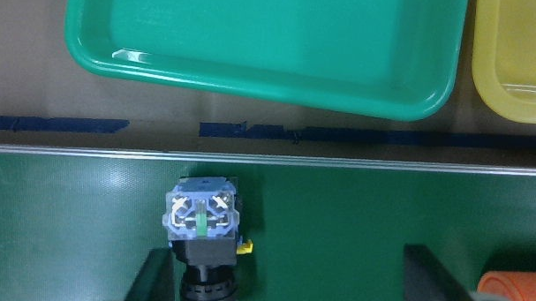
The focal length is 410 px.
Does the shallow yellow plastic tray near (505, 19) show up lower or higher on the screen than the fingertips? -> higher
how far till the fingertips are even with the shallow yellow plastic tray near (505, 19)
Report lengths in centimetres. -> 13.3
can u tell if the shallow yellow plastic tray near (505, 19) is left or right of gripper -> right
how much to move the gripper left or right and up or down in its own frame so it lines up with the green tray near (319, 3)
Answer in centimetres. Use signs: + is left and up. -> -3.1, 11.6
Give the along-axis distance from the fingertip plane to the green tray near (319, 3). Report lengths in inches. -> 5.3
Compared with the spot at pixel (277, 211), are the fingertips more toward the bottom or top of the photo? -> bottom
